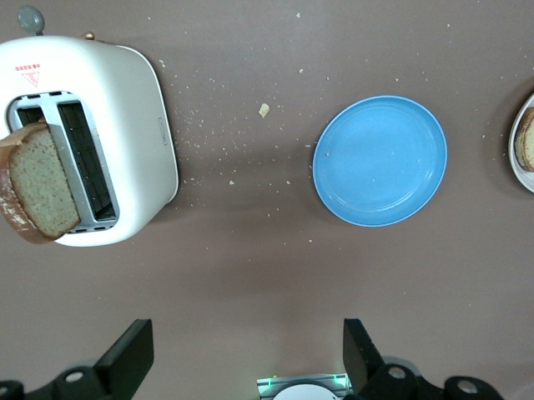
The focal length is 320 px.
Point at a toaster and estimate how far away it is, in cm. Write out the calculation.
Location: (95, 91)
Edges: (62, 37), (110, 243)
Size in pixels = sqrt((110 - 62)^2 + (243 - 37)^2) = 212 px
Physical size: about 21.4 cm
Depth = focal length * physical size / size in pixels = 320 * 21.4 / 212 = 32.3 cm
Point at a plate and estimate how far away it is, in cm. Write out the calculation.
Location: (380, 154)
Edges: (313, 161), (445, 161)
Size in pixels = 445 - 313 = 132 px
Physical size: about 19.6 cm
Depth = focal length * physical size / size in pixels = 320 * 19.6 / 132 = 47.5 cm
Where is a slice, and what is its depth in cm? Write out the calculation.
Location: (37, 206)
Edges: (13, 133), (49, 241)
Size in pixels = sqrt((49 - 13)^2 + (241 - 133)^2) = 114 px
Physical size: about 10.4 cm
Depth = focal length * physical size / size in pixels = 320 * 10.4 / 114 = 29.2 cm
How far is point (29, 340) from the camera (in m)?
0.623
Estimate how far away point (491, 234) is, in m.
0.542
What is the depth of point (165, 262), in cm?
56.2
